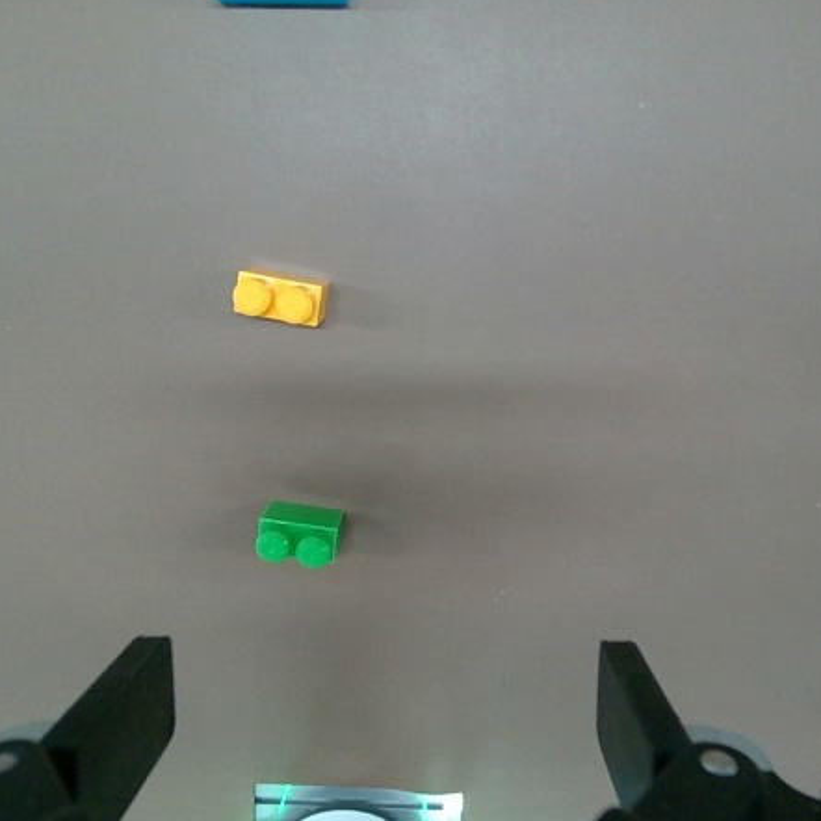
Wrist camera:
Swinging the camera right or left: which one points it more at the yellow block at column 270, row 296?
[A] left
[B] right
A
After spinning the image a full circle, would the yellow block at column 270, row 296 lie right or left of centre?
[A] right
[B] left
B
